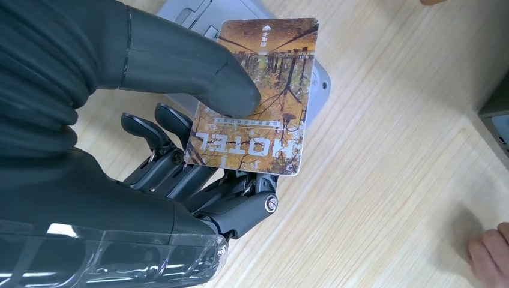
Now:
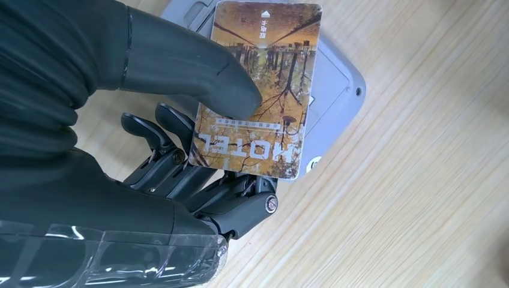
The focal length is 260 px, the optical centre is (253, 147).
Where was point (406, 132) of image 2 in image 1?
[368, 121]
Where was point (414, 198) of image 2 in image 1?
[378, 180]
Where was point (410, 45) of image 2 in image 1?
[366, 46]
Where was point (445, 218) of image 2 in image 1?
[406, 197]
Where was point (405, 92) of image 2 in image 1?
[364, 86]
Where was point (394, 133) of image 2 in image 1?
[358, 122]
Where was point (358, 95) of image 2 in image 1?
[324, 88]
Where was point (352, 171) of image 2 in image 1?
[323, 158]
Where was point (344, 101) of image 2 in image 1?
[313, 93]
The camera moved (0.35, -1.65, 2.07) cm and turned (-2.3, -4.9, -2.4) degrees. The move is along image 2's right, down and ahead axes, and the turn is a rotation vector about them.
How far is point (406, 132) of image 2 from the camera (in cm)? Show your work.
Same point in image 1: (368, 121)
Lens distortion: small
With the camera's turn undone = (368, 121) rotated by (2.3, 4.9, 2.4) degrees = (398, 115)
Shift in y = 115 - 132 = -17 px
Pixels from centre = 115 - 147 = -32 px
Depth = (focal length * move down - pixels from centre * move ahead) / shift = (260 * (-1.65) - (-32) * 2.07) / (-17) = (-429 - (-66.24)) / (-17) = -362.76 / (-17) = 21.3 cm
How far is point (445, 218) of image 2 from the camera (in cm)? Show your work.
Same point in image 1: (406, 197)
Lens distortion: small
With the camera's turn undone = (406, 197) rotated by (2.3, 4.9, 2.4) degrees = (434, 196)
Shift in y = 196 - 218 = -22 px
Pixels from centre = 196 - 147 = 49 px
Depth = (focal length * move down - pixels from centre * move ahead) / shift = (260 * (-1.65) - 49 * 2.07) / (-22) = (-429 - 101.43) / (-22) = -530.43 / (-22) = 24.1 cm
